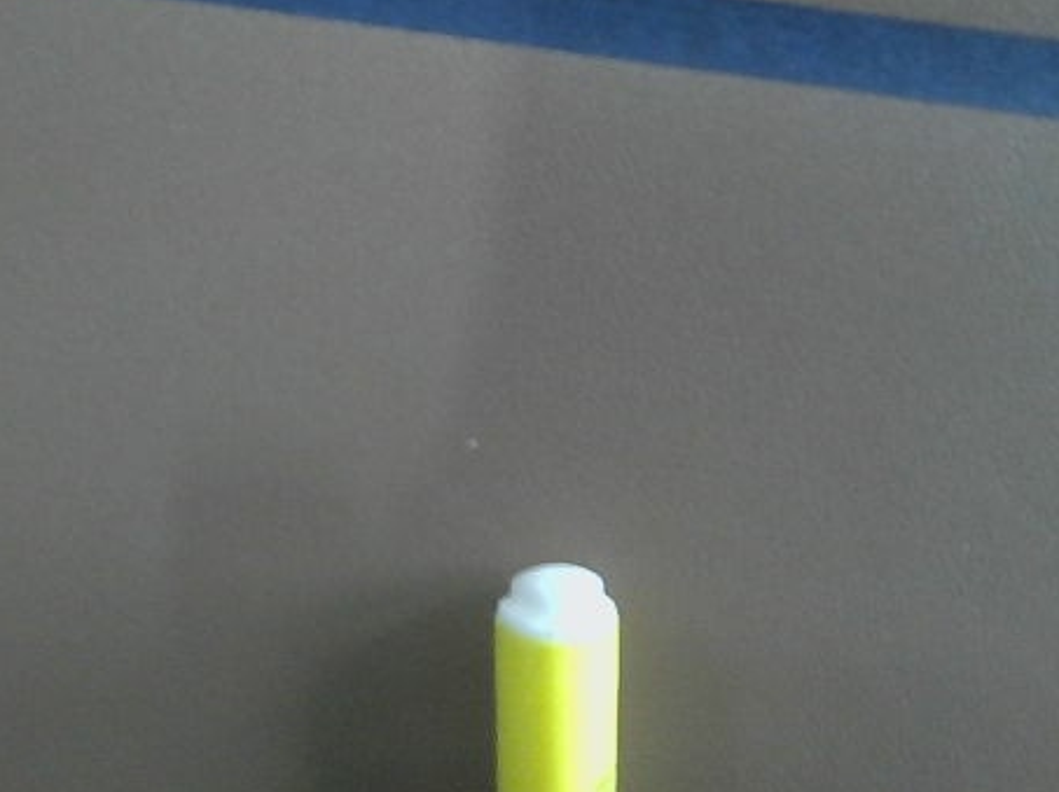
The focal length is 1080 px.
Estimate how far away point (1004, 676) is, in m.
0.15
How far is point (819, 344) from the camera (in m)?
0.15
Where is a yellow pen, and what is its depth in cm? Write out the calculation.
Pixel: (557, 613)
Edges: (496, 719), (615, 719)
Size in pixels = 615 - 496 = 119 px
Physical size: about 1.6 cm
Depth = focal length * physical size / size in pixels = 1080 * 1.6 / 119 = 14.5 cm
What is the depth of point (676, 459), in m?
0.15
